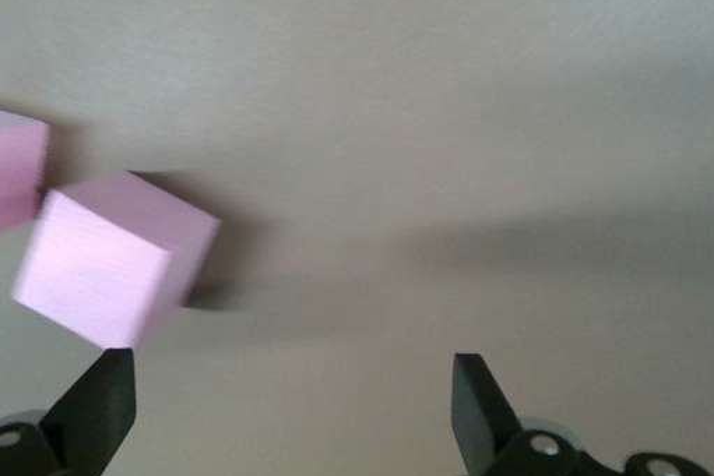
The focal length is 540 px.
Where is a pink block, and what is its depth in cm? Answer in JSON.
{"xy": [116, 256], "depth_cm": 24.3}
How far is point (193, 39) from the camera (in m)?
0.284
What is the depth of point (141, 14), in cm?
28.6
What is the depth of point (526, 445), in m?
0.105
